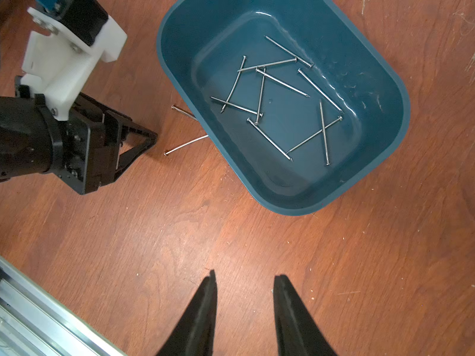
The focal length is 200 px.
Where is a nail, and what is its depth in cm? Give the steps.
Pixel: (259, 71)
Edges: (255, 69), (309, 97)
Size in pixels = √((309 - 255)² + (97 - 69)²) = 61 px
True size ≈ 7.5 cm
Distance from the camera = focal length × true size / size in pixels = 200 × 7.5 / 61 = 24.6 cm
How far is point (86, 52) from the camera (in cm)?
15.3
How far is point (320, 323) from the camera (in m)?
0.231
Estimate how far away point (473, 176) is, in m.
0.223
